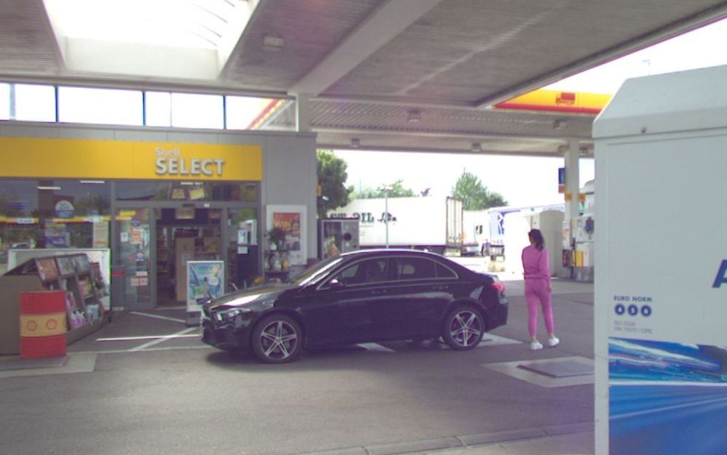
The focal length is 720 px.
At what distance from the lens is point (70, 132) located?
15931mm

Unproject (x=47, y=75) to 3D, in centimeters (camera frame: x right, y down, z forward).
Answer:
(-672, -315, 1598)

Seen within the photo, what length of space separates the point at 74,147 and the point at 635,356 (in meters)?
12.2

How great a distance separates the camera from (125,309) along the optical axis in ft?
52.0

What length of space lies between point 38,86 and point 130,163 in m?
2.52

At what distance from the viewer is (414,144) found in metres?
27.3

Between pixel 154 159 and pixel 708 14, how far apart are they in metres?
14.6

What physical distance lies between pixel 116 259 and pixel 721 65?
1520cm

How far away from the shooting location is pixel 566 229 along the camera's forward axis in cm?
2574

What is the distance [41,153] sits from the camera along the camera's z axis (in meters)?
15.7

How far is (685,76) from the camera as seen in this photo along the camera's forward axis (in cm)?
338

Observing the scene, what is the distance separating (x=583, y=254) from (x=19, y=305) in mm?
19072

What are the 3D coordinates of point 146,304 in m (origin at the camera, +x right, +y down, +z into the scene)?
(-4.78, 1.67, 16.38)

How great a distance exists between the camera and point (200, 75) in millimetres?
16210

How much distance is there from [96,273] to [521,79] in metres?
9.87

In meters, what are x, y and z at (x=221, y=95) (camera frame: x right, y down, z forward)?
(-3.31, -3.00, 17.27)

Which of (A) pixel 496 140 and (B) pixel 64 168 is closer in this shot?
(B) pixel 64 168

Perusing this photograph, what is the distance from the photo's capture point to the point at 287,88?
17.2 m

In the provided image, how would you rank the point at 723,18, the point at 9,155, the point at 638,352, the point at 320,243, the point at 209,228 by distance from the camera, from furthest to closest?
the point at 209,228 > the point at 320,243 > the point at 9,155 > the point at 638,352 > the point at 723,18

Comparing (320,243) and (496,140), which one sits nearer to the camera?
(320,243)

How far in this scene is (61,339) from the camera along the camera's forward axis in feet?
33.8

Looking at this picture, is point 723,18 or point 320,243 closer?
point 723,18

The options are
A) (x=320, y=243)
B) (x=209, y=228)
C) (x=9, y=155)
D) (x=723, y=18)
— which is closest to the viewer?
(x=723, y=18)
